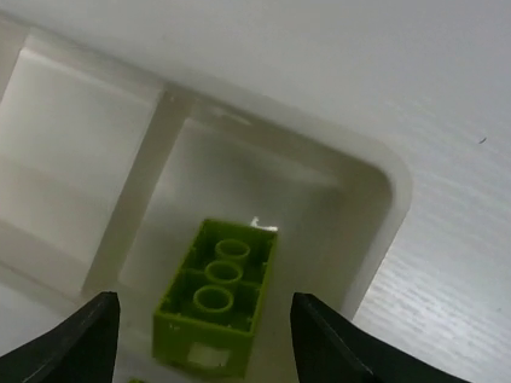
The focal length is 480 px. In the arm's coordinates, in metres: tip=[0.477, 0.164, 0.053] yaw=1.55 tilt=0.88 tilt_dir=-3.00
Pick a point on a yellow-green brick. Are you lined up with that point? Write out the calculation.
Yellow-green brick: pixel (215, 297)
Spot straight below the gripper: (206, 304)
Gap right in the picture ≈ 0.002 m
Gap up in the picture ≈ 0.001 m
Picture right, in the arm's axes = (cos(yaw), sin(yaw)) = (cos(1.55), sin(1.55)) = (0.021, 1.000)
Picture up, in the arm's axes = (-sin(yaw), cos(yaw)) = (-1.000, 0.021)
Move = gap right * picture right + gap up * picture up = 0.002 * (0.021, 1.000) + 0.001 * (-1.000, 0.021) = (-0.001, 0.002) m
New position = tip + move = (0.477, 0.164) + (-0.001, 0.002) = (0.476, 0.166) m
Distance to move = sqrt((-0.001)^2 + 0.002^2) = 0.002 m
Lined up (within 0.02 m)? 0.002 < 0.02, so yes
